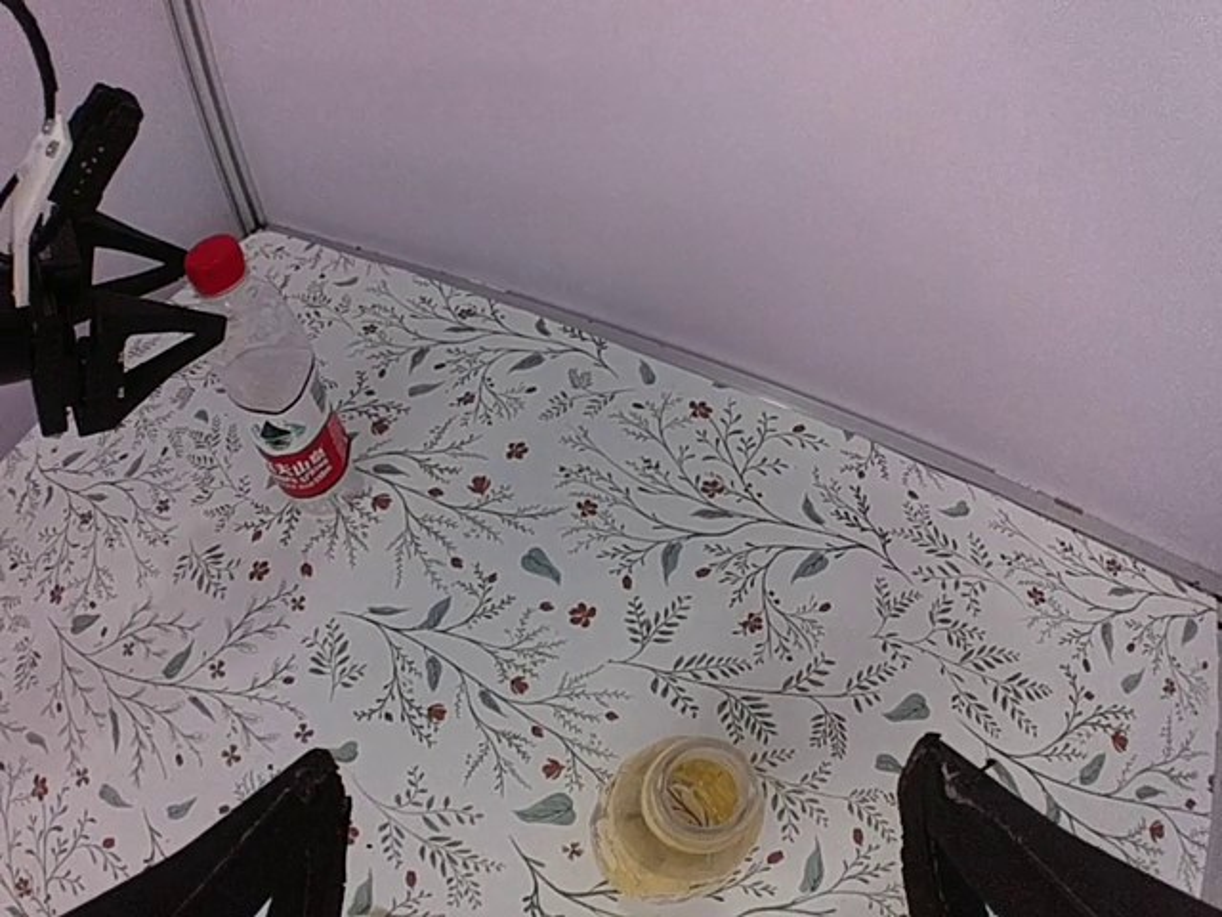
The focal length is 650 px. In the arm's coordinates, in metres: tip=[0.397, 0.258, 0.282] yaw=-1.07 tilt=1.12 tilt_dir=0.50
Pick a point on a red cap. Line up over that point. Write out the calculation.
Red cap: pixel (214, 262)
Going straight down, the gripper lands at: (620, 843)
Offset right in the image ≈ -0.200 m
Offset up in the image ≈ 0.236 m
Image right, in the arm's axes = (cos(yaw), sin(yaw)) = (cos(-1.07), sin(-1.07)) = (0.480, -0.877)
Image up, in the arm's axes = (-sin(yaw), cos(yaw)) = (0.877, 0.480)
Move = offset right * image right + offset up * image up = -0.200 * (0.480, -0.877) + 0.236 * (0.877, 0.480) = (0.111, 0.289) m
Target = tip + move = (0.397, 0.258) + (0.111, 0.289) = (0.508, 0.547) m
Distance to move = sqrt(0.111^2 + 0.289^2) = 0.310 m
Lined up to begin with (within 0.02 m)? 0.310 >= 0.02, so no
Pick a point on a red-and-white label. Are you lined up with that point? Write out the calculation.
Red-and-white label: pixel (302, 440)
Going straight down, the gripper lands at: (620, 843)
Offset right in the image ≈ -0.194 m
Offset up in the image ≈ 0.229 m
Image right, in the arm's axes = (cos(yaw), sin(yaw)) = (cos(-1.07), sin(-1.07)) = (0.480, -0.877)
Image up, in the arm's axes = (-sin(yaw), cos(yaw)) = (0.877, 0.480)
Move = offset right * image right + offset up * image up = -0.194 * (0.480, -0.877) + 0.229 * (0.877, 0.480) = (0.108, 0.280) m
Target = tip + move = (0.397, 0.258) + (0.108, 0.280) = (0.505, 0.538) m
Distance to move = sqrt(0.108^2 + 0.280^2) = 0.300 m
Lined up (within 0.02 m)? 0.300 >= 0.02, so no
